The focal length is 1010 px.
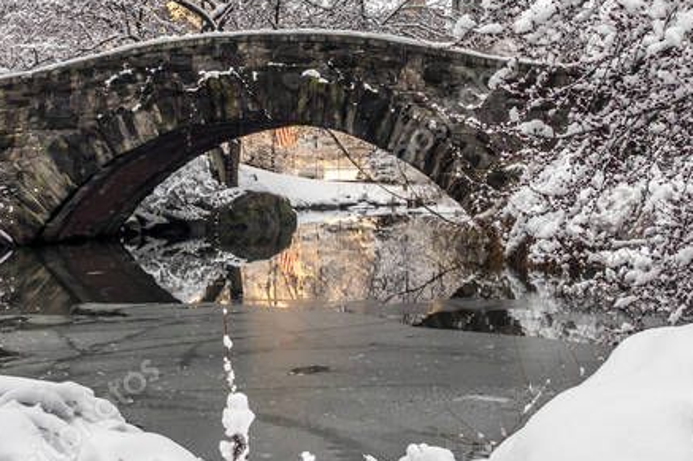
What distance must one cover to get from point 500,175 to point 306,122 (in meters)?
2.96

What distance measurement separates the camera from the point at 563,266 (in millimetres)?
11141

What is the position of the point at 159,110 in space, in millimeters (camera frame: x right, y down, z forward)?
(-2606, -1689, 14100)

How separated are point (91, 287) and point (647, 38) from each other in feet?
30.2

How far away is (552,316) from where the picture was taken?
9.64 metres

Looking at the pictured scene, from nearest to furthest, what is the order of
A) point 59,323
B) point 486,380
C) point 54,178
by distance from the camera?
point 486,380, point 59,323, point 54,178

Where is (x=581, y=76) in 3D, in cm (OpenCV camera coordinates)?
(121, -79, 513)

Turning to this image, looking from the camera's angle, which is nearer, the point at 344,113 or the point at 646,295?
the point at 646,295

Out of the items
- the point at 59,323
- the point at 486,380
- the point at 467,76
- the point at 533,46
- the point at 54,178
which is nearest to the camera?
the point at 533,46

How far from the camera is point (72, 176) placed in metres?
14.8

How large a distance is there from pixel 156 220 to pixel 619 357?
654 inches

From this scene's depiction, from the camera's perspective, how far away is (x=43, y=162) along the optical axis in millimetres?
14855

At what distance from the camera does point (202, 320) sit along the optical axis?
977cm

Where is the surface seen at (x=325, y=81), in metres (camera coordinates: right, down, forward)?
(-0.27, -1.97, 13.22)

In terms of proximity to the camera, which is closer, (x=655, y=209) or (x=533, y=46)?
(x=533, y=46)

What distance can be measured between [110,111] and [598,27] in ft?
34.4

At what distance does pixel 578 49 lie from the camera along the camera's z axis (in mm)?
5763

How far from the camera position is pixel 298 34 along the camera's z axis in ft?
43.4

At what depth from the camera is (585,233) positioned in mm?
6901

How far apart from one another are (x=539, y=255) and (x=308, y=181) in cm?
1583

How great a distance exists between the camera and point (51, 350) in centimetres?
854

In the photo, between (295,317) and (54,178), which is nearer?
(295,317)

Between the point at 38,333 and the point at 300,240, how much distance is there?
808 centimetres
